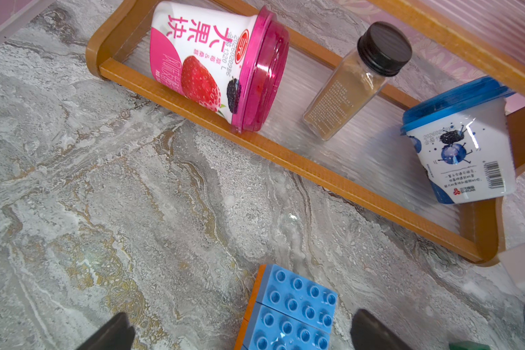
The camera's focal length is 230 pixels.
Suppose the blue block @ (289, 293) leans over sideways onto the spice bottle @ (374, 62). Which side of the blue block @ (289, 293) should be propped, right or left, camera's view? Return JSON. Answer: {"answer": "right"}
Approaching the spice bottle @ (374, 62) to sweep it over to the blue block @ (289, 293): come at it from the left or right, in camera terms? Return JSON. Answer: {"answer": "right"}
